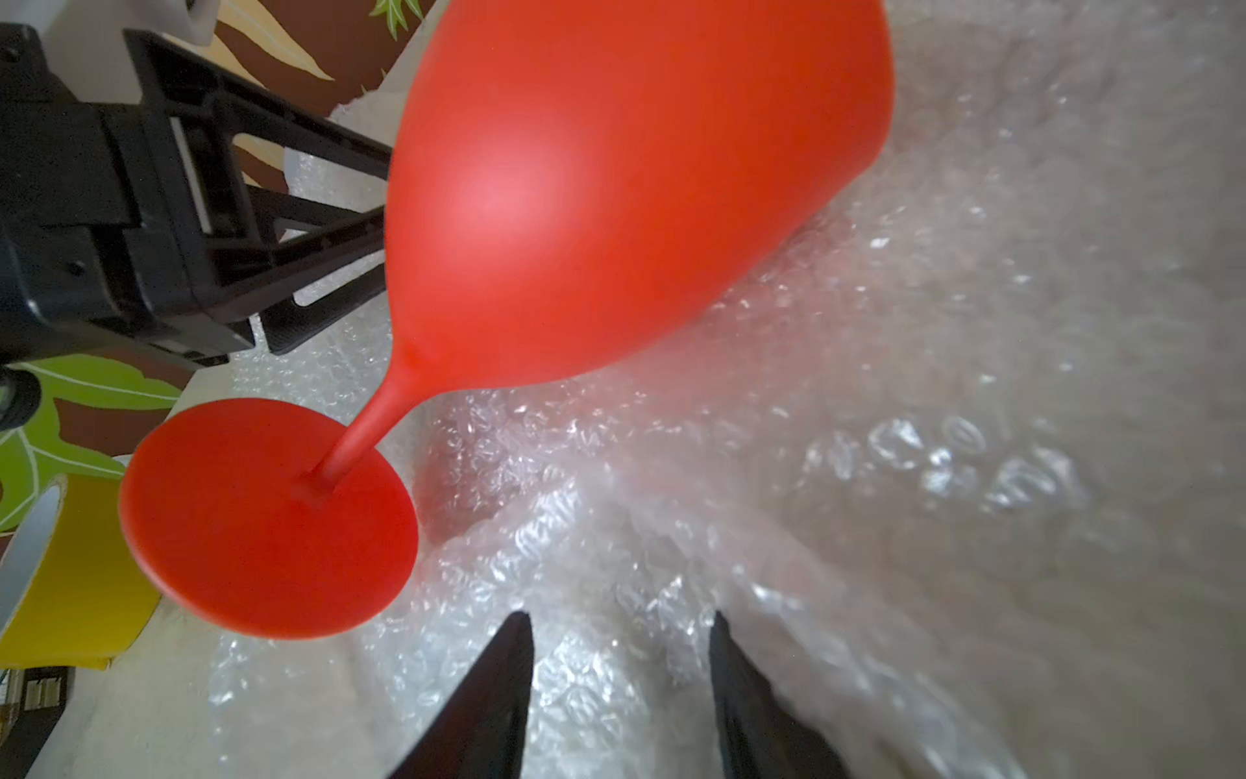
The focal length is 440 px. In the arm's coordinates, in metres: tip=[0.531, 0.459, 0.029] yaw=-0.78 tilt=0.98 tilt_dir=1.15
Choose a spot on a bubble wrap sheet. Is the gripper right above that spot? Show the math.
Bubble wrap sheet: pixel (1023, 285)
Going straight down, the gripper lands at: (642, 635)
Error right in the picture: about 0.089 m
Error up in the picture: about 0.062 m
Picture right, in the arm's axes = (cos(yaw), sin(yaw)) = (cos(-0.78), sin(-0.78)) = (0.711, -0.703)
Picture up, in the arm's axes = (-sin(yaw), cos(yaw)) = (0.703, 0.711)
Move = error right * picture right + error up * picture up = 0.089 * (0.711, -0.703) + 0.062 * (0.703, 0.711) = (0.107, -0.018) m
Goal = tip + move = (0.531, 0.459) + (0.107, -0.018) = (0.638, 0.441) m
Distance to move = sqrt(0.107^2 + (-0.018)^2) = 0.109 m
Lined up (within 0.02 m)? 0.109 >= 0.02, so no
